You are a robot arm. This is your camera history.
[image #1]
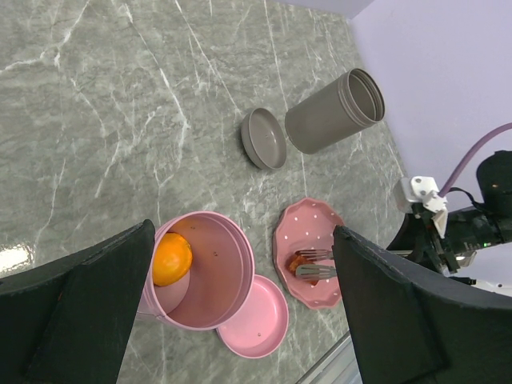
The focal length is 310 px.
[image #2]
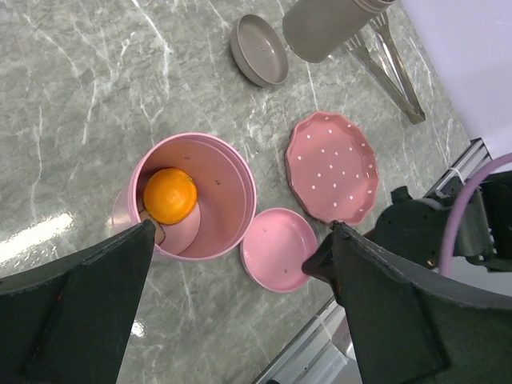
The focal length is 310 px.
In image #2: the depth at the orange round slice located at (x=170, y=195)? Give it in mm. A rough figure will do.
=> 337 mm
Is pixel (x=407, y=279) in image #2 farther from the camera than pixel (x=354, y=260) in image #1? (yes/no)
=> no
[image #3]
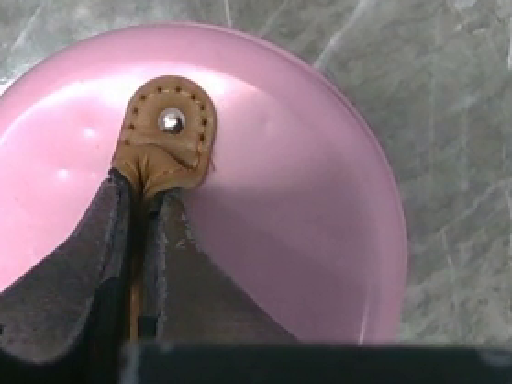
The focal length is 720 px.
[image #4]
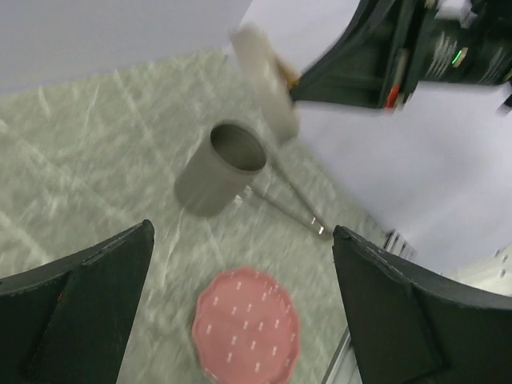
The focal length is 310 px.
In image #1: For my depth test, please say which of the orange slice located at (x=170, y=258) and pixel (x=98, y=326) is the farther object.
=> the orange slice located at (x=170, y=258)
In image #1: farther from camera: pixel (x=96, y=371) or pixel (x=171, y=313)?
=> pixel (x=171, y=313)
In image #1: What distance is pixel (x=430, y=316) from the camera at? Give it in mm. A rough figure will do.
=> 66 mm
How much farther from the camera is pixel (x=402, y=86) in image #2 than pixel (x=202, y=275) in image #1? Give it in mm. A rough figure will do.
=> 297 mm
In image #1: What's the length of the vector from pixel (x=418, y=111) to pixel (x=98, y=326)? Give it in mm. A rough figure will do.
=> 964 mm
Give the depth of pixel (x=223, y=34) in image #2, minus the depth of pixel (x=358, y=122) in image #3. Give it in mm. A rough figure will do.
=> 322 mm
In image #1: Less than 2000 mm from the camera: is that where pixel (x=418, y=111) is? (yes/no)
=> yes
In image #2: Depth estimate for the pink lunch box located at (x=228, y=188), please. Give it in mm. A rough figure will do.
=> 311 mm
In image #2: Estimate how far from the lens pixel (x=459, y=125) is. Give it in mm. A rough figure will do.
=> 782 mm
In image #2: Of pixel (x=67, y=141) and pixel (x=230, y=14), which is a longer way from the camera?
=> pixel (x=230, y=14)
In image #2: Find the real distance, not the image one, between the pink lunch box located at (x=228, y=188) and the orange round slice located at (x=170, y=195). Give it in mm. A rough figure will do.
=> 70 mm
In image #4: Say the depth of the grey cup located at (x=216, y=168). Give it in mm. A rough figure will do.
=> 459 mm
